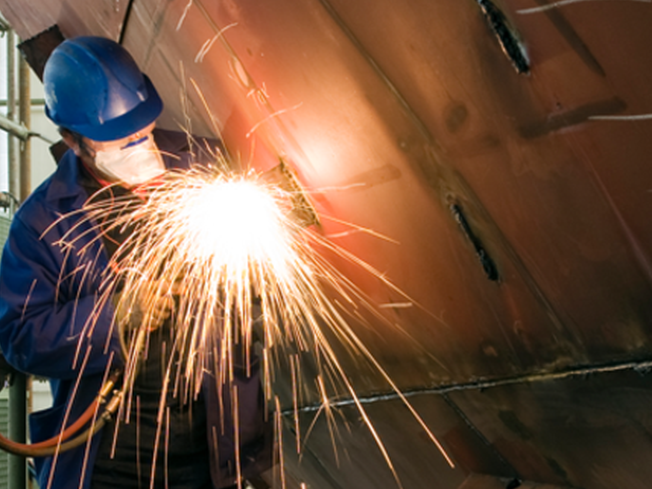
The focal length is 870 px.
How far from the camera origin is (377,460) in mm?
2491

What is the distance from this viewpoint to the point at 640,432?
4.73ft

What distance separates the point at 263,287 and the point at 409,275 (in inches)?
20.7

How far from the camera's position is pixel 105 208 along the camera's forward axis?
2.25 m

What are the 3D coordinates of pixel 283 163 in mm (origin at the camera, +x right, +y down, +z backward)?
(-91, -174, -1870)

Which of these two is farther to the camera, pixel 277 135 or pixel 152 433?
pixel 152 433

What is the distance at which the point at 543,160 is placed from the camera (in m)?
1.20

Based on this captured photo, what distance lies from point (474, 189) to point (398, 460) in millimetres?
1193

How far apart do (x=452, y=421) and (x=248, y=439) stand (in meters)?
0.61

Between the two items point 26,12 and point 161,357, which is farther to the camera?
point 26,12

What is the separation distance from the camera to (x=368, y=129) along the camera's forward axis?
150 centimetres

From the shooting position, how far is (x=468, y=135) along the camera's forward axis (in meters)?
1.30

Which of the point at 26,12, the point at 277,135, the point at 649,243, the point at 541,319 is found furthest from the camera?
the point at 26,12

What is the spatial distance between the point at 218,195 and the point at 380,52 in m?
0.80

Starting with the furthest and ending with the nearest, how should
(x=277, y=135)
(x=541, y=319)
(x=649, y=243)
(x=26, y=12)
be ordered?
(x=26, y=12) → (x=277, y=135) → (x=541, y=319) → (x=649, y=243)

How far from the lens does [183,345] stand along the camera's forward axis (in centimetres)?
220

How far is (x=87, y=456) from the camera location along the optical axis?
7.15ft

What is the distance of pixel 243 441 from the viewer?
7.46 feet

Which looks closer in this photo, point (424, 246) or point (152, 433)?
point (424, 246)

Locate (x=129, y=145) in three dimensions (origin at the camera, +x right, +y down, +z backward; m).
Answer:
(-0.49, -0.25, -2.16)

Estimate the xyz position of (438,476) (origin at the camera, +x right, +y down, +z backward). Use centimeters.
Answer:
(28, 59, -222)

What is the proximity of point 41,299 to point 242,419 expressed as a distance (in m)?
0.59

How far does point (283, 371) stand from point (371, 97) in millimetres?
1395
